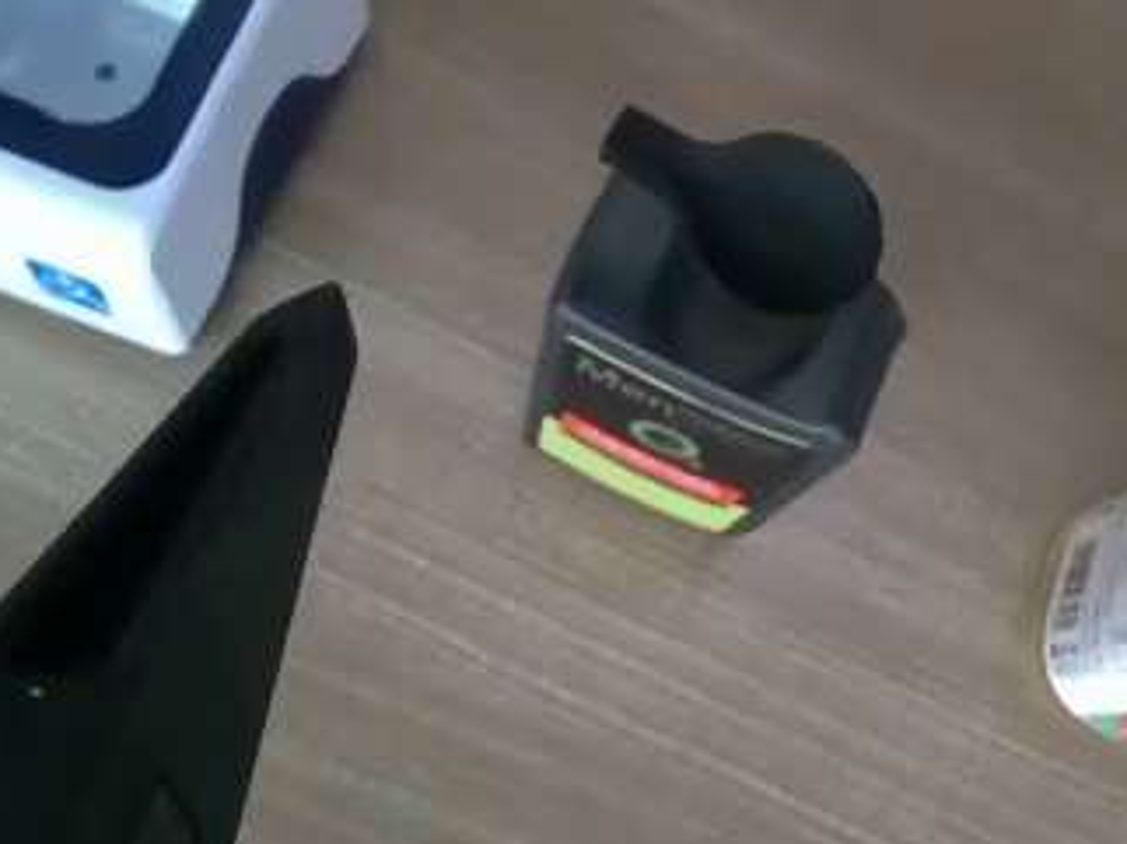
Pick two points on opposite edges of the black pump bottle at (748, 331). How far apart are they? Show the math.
True size ≈ 6.0 cm
Edge pixels: (564, 270), (883, 376)
Size in the image = √((883 − 564)² + (376 − 270)²) = 336 px
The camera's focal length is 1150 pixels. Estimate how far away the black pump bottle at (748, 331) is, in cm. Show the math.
Depth = focal length × true size ÷ size in the image = 1150 × 6.0 ÷ 336 = 20.5 cm
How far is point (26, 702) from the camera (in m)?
0.071
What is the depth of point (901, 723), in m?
0.294
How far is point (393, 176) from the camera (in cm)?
30.9
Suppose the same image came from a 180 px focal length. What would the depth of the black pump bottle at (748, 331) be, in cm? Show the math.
Depth = focal length × true size ÷ size in the image = 180 × 6.0 ÷ 336 = 3.2 cm
